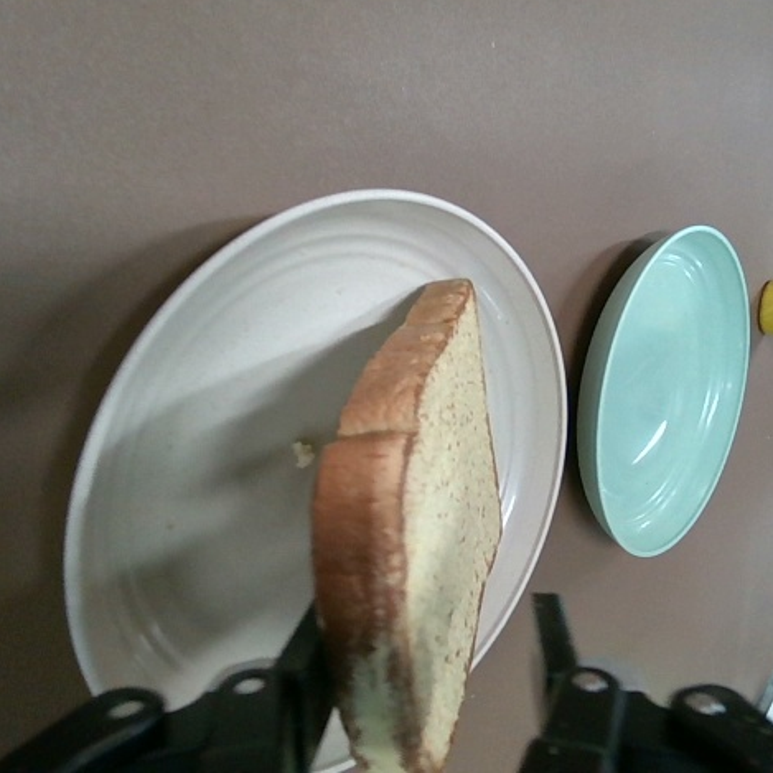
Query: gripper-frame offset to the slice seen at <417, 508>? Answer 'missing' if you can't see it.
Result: Roughly 2 mm to the left, 39 mm up and 27 mm back.
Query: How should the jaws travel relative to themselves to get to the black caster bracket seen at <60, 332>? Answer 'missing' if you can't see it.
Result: missing
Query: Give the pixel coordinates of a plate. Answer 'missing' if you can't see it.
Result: <192, 409>
